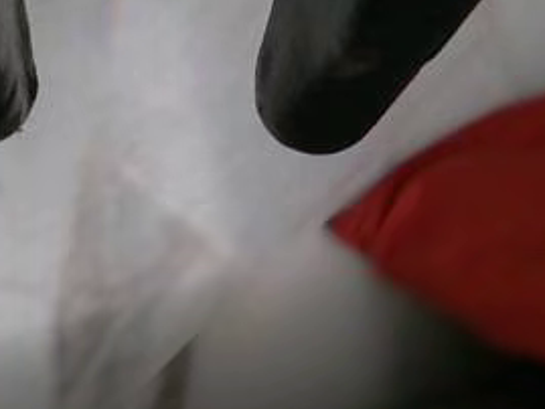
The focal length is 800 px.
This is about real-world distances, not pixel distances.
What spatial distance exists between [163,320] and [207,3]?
265mm

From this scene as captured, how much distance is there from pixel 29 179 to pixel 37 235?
0.153ft

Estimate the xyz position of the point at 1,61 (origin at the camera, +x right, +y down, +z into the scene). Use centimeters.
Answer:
(-2.7, -1.4, 7.6)

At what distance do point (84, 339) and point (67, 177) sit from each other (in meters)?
0.136

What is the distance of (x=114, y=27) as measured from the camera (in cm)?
62.2

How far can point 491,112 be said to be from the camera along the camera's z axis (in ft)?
2.421

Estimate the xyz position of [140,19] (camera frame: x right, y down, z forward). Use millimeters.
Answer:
(-105, -147, 626)

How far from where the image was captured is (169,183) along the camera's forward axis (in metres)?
0.655

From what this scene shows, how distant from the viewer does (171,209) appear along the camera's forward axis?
2.162ft

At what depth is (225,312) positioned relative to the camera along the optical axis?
69.3 cm

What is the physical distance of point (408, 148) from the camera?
71.9 cm

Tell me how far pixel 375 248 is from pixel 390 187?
53 mm

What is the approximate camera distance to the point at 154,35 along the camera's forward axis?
63.1cm

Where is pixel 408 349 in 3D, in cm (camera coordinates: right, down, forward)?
(12.1, 13.3, 77.3)

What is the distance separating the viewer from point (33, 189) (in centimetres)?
62.2

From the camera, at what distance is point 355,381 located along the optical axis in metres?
0.760

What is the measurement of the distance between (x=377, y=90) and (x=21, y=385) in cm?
62.3
